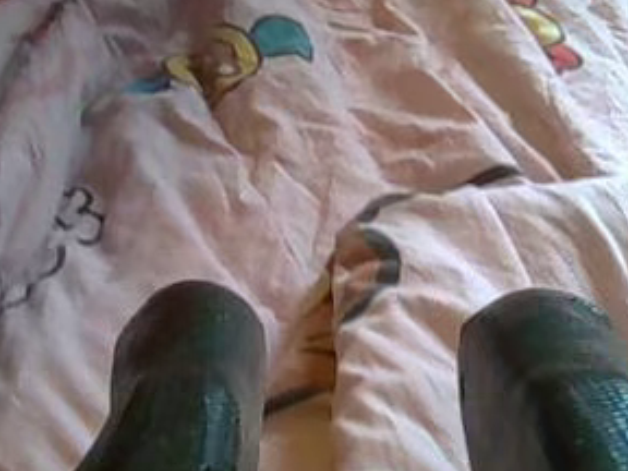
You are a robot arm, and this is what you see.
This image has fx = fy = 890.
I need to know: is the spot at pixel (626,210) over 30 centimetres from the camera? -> yes
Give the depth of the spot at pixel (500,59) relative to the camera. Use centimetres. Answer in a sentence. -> From the viewpoint of this photo, the spot at pixel (500,59) is 65.0 centimetres away.
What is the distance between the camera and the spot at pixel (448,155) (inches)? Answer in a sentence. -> The estimated depth of the spot at pixel (448,155) from the camera is 22.1 inches.
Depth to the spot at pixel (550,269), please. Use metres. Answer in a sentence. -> Measured from the camera, the spot at pixel (550,269) is 0.420 metres away.
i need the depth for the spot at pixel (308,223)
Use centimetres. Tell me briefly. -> The spot at pixel (308,223) sits 50.8 centimetres from the camera.
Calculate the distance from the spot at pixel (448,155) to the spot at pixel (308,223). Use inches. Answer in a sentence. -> Taking depth into account, the spot at pixel (448,155) and the spot at pixel (308,223) are 4.4 inches apart.
